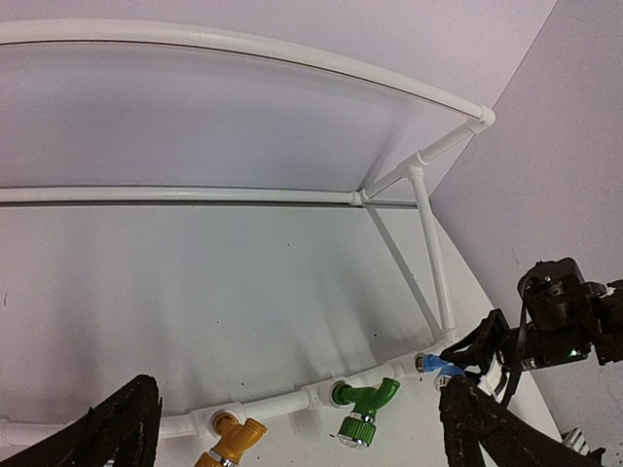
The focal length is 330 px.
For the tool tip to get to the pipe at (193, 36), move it 100 millimetres left, 133 millimetres up and 240 millimetres forward.
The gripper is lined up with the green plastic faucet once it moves 56 millimetres right and 230 millimetres down.
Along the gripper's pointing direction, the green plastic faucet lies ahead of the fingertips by 117 millimetres.
